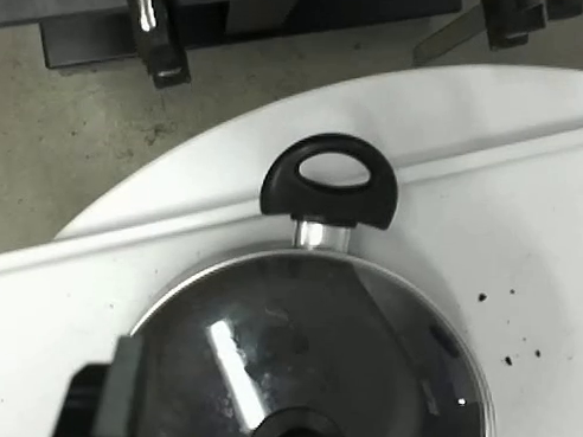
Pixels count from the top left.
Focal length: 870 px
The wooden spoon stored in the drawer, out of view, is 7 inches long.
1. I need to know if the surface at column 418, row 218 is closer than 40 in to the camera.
Yes
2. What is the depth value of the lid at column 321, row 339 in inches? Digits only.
22.8
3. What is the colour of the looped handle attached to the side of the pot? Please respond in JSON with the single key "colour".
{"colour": "black"}
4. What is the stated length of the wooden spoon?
The wooden spoon is stated to be 7 inches long.
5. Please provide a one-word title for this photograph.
Cookware
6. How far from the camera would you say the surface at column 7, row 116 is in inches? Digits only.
61.2
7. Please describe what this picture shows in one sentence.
The picture shows a covered pot with a black side handle resting on a white surface, with a few small dark specks to its right and a greyish floor beyond the edge.
